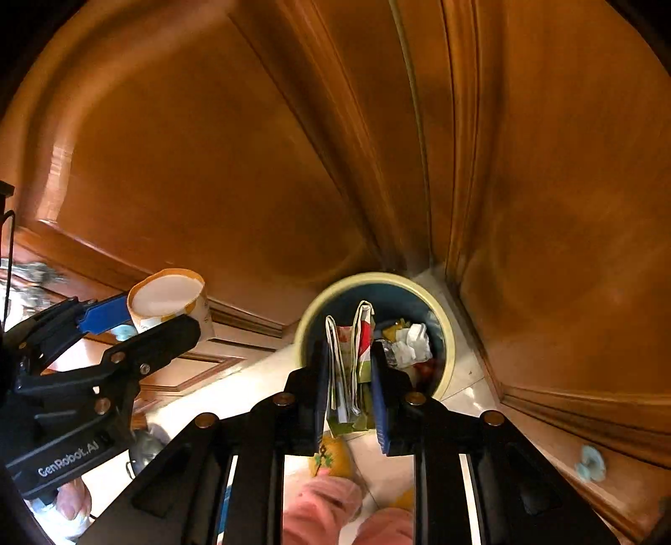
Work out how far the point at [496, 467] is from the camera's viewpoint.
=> around 46 millimeters
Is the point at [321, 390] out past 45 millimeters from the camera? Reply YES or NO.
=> YES
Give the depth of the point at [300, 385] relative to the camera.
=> around 89 millimeters
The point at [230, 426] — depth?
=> around 68 millimeters
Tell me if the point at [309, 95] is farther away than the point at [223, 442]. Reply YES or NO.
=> YES
